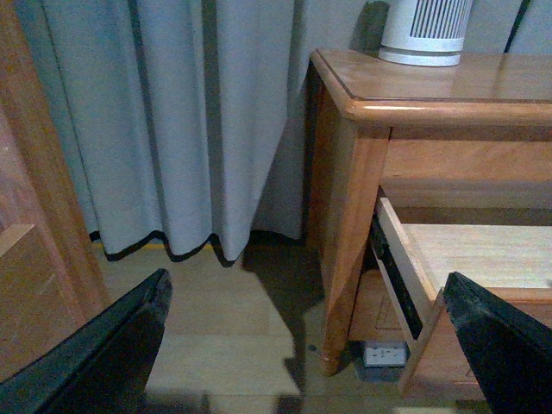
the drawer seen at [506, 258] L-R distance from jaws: Right: 9.6 in.
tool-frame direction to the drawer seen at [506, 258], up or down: Down.
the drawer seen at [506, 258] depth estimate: 14.7 in.
